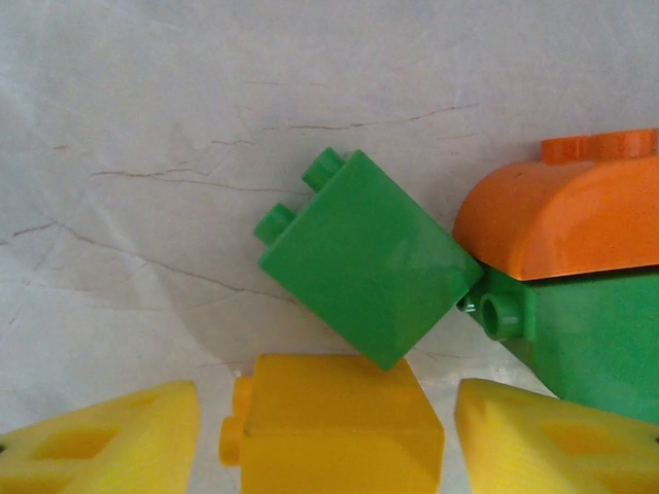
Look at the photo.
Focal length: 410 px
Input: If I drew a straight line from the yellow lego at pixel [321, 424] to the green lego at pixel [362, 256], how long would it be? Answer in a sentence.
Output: From the yellow lego at pixel [321, 424] to the green lego at pixel [362, 256] it is 3.3 centimeters.
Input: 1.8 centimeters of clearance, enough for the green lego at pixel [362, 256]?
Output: no
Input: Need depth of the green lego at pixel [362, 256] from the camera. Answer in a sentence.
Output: From the viewpoint of this photo, the green lego at pixel [362, 256] is 8.3 centimeters away.
